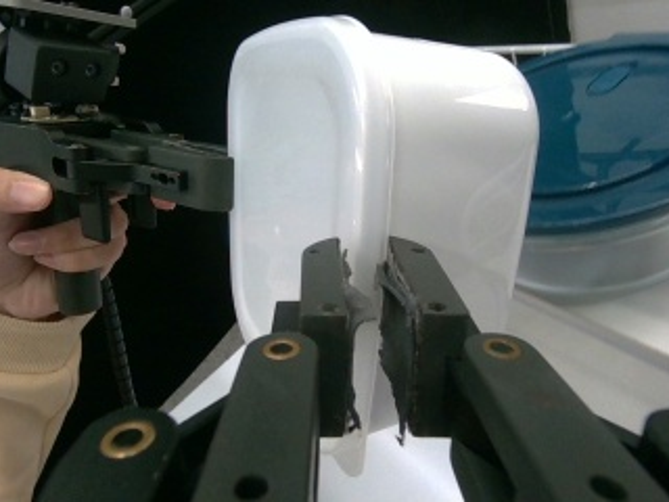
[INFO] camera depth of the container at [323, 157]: 14.6 cm.
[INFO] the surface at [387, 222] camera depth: 11.8 cm.
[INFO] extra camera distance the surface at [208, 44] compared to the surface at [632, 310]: 64.5 cm.
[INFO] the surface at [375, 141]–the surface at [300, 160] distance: 5.6 cm.
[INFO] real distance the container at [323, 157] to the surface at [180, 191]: 7.9 cm.
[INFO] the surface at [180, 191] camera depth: 19.5 cm.
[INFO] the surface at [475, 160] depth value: 15.2 cm.
